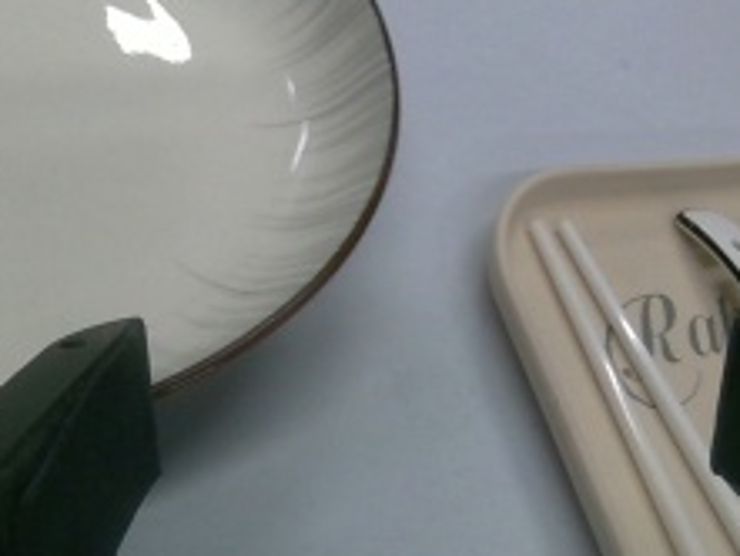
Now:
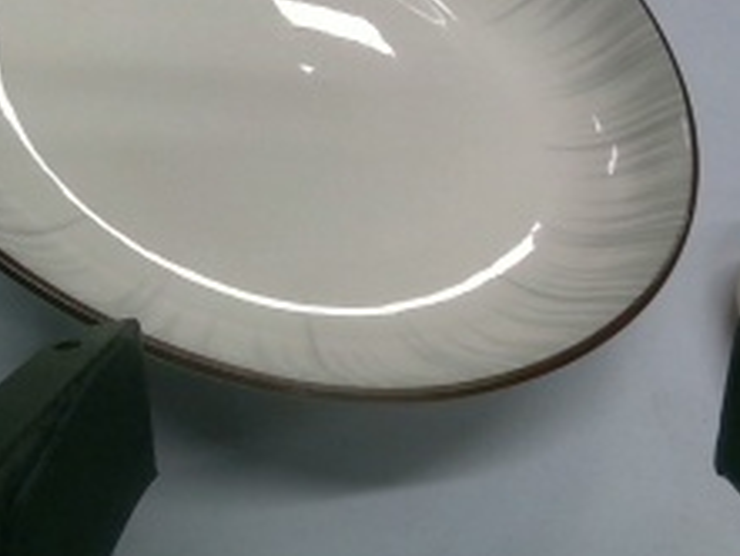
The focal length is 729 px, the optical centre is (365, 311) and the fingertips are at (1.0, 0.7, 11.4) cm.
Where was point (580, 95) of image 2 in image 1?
[298, 65]
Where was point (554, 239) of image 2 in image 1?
[255, 227]
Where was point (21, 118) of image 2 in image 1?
out of view
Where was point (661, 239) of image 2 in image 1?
[350, 214]
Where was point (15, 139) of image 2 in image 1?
out of view
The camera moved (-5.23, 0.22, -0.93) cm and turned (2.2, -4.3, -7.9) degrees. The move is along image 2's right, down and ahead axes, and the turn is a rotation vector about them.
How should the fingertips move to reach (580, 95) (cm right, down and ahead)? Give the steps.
Same point in image 1: (298, 65)
Lens distortion: small
Without the rotation = (298, 65) rotated by (-2.2, 4.3, 7.9) degrees = (385, 93)
Disparity in x = 385 − 580 = -195 px
Pixels from centre = 385 − 365 = 20 px
Depth = (focal length × move right − pixels from centre × move ahead) ÷ disparity = (729 × (-5.23) − 20 × (-0.93)) ÷ (-195) = (-3812.67 − (-18.6)) ÷ (-195) = -3794.07 ÷ (-195) = 19.5 cm
Right of the camera = (x − centre x) × depth ÷ focal length = (580 − 365) × 19.5 ÷ 729 = 5.8 cm
Down from the camera = (y − centre y) × depth ÷ focal length = (95 − 311) × 19.5 ÷ 729 = -5.8 cm
From the fingertips = (right, down, depth) − fingertips = (5.8, -5.8, 19.5) − (1.0, 0.7, 11.4) = (4.8, -6.5, 8.1) cm
Between the fingers? no
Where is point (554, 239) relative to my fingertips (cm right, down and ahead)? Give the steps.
Same point in image 1: (255, 227)
Lens distortion: small
Without the rotation = (255, 227) rotated by (-2.2, 4.3, 7.9) degrees = (321, 245)
Disparity in x = 321 − 554 = -233 px
Pixels from centre = 321 − 365 = -44 px
Depth = (focal length × move right − pixels from centre × move ahead) ÷ disparity = (729 × (-5.23) − (-44) × (-0.93)) ÷ (-233) = (-3812.67 − 40.92) ÷ (-233) = -3853.59 ÷ (-233) = 16.5 cm
Right of the camera = (x − centre x) × depth ÷ focal length = (554 − 365) × 16.5 ÷ 729 = 4.3 cm
Down from the camera = (y − centre y) × depth ÷ focal length = (239 − 311) × 16.5 ÷ 729 = -1.6 cm
From the fingertips = (right, down, depth) − fingertips = (4.3, -1.6, 16.5) − (1.0, 0.7, 11.4) = (3.3, -2.3, 5.1) cm
Between the fingers? no
